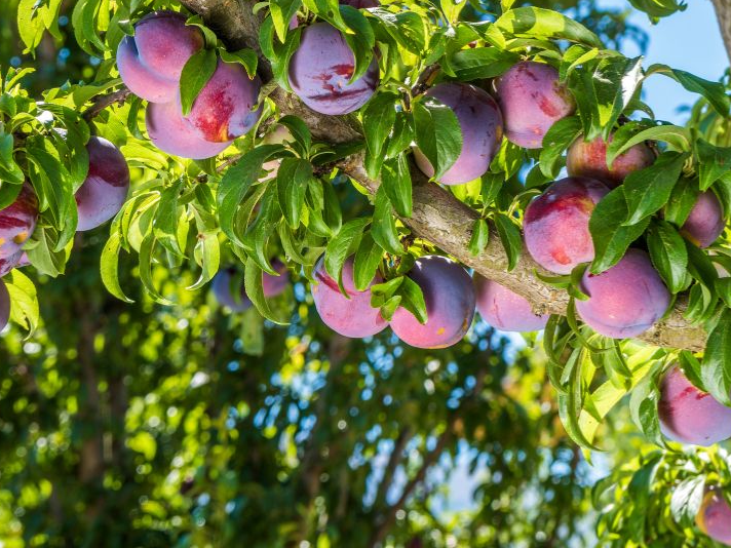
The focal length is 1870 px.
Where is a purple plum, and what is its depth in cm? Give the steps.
Location: (471, 132)
Edges: (463, 183), (470, 86)
Apparent size = sqrt((470 - 463)**2 + (183 - 86)**2) = 97 px
Physical size ~ 5.4 cm
Depth = focal length * physical size / apparent size = 1870 * 5.4 / 97 = 104.1 cm
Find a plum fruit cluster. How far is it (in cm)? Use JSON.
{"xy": [5, 247], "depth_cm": 103.7}
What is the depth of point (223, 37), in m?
1.05
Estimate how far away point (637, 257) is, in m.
1.02
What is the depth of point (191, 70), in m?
1.01
